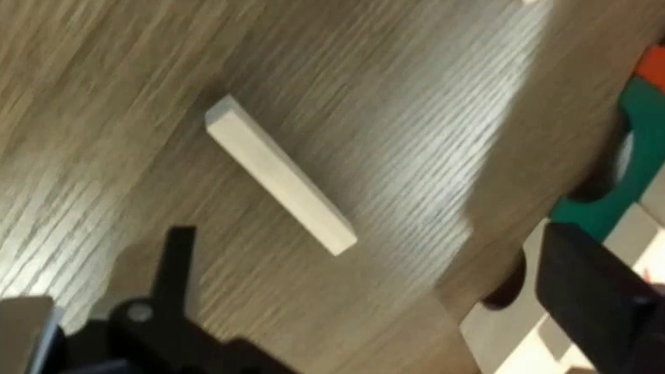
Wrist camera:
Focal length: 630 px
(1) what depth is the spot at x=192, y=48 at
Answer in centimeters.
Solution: 18
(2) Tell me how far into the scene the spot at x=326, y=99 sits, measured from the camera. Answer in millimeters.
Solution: 198
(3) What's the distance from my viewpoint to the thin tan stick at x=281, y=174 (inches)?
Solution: 8
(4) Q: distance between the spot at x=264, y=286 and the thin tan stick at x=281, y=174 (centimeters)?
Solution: 6
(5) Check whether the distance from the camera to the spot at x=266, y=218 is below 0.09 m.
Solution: no
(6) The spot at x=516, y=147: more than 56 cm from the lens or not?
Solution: no
